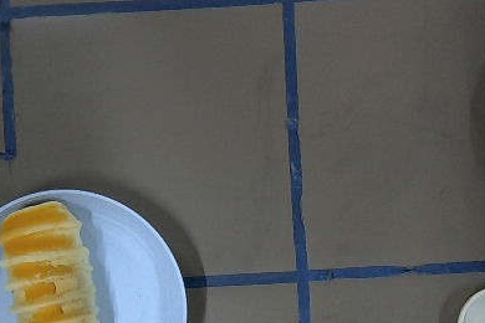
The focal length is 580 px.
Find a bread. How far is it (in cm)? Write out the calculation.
Location: (45, 262)
Edge pixels: (13, 305), (93, 288)
Apparent span = sqrt((93 - 13)**2 + (305 - 288)**2) = 82 px
True span ~ 6.2 cm
Distance from the camera = focal length * true span / apparent span = 580 * 6.2 / 82 = 43.9 cm
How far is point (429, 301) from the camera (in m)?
0.498
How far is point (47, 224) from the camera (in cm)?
46.2
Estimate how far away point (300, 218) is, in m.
0.498
